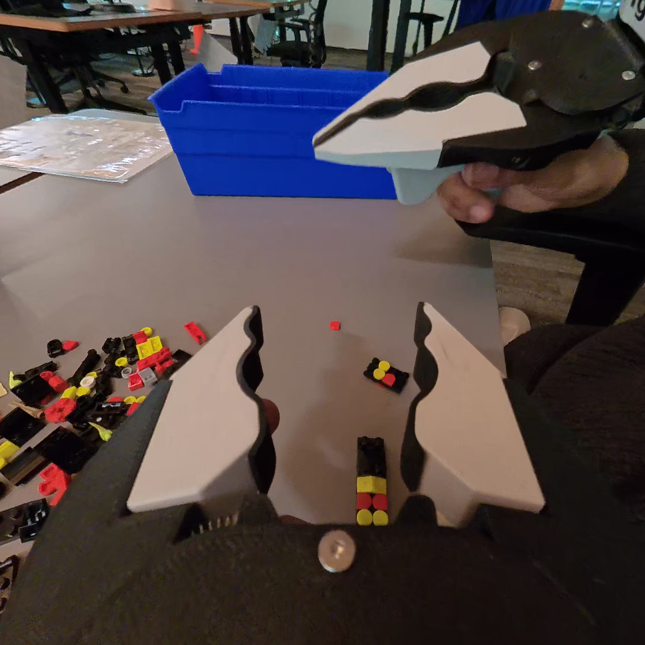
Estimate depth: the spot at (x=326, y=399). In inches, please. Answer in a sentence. Seen from the camera, the spot at (x=326, y=399) lies at a depth of 8.5 inches.
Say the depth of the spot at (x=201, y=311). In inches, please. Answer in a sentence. The image puts the spot at (x=201, y=311) at a depth of 10.8 inches.
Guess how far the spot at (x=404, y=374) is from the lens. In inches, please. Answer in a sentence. In camera coordinates, the spot at (x=404, y=374) has a depth of 8.6 inches.
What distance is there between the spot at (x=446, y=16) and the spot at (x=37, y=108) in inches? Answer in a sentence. A string stretched from the spot at (x=446, y=16) to the spot at (x=37, y=108) would measure 194.1 inches.
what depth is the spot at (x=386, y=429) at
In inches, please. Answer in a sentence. In this image, the depth of the spot at (x=386, y=429) is roughly 7.8 inches.
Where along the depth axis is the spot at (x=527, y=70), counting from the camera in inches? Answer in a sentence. Measured from the camera, the spot at (x=527, y=70) is 6.1 inches away.
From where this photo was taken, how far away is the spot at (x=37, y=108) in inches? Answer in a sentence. From where the picture was taken, the spot at (x=37, y=108) is about 116.3 inches away.
